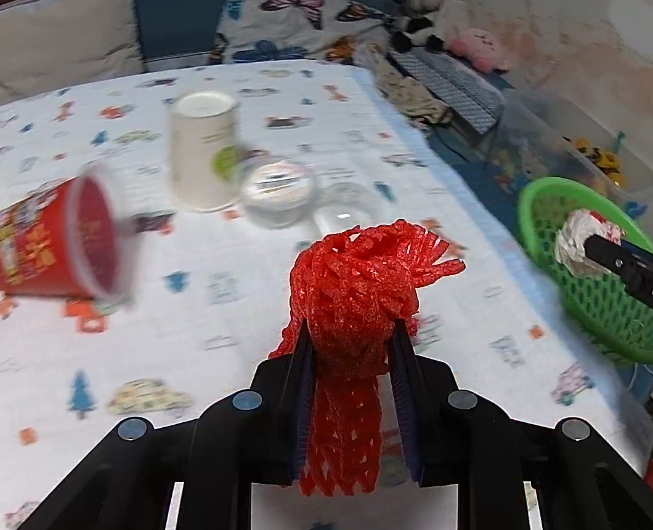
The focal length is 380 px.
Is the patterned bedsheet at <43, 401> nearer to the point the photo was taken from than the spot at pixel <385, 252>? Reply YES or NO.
NO.
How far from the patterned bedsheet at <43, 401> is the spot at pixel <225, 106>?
0.245 m.
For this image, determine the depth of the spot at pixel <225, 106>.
0.263 m.
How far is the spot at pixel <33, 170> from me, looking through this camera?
0.300 m.
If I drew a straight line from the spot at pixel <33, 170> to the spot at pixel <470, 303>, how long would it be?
0.438 m.
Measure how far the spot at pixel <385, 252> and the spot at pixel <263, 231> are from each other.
0.180 m.
